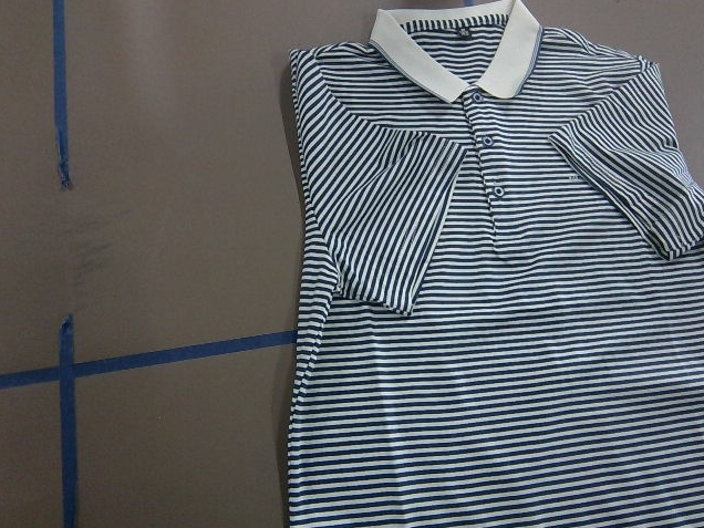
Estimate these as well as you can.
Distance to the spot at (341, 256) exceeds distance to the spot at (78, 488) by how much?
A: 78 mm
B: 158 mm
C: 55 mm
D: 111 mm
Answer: A: 78 mm
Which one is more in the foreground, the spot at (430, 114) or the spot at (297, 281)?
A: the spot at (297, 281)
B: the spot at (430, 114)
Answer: A: the spot at (297, 281)
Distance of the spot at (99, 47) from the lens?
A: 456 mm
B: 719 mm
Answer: A: 456 mm
